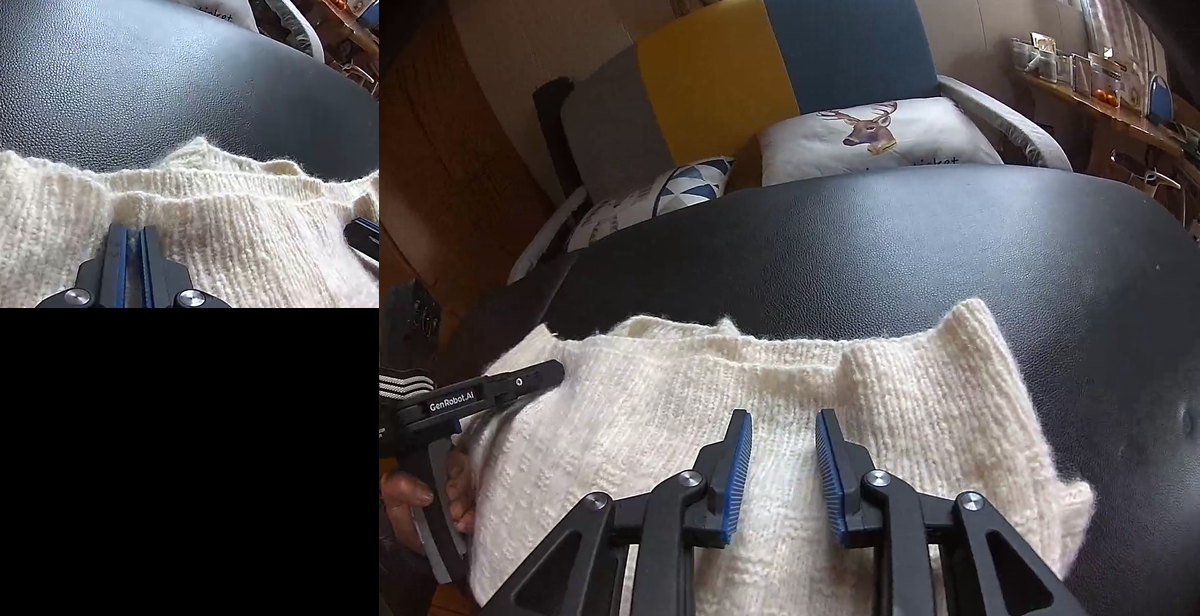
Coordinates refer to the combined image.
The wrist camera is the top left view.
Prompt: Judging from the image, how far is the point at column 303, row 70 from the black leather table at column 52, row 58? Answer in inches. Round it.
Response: 13

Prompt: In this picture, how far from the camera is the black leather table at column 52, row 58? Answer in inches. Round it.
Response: 7

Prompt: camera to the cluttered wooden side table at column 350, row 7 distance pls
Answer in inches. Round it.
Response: 49

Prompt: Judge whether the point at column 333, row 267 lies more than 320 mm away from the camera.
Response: no

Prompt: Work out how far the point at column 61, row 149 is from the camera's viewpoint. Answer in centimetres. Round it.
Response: 15

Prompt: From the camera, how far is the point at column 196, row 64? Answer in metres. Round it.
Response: 0.26

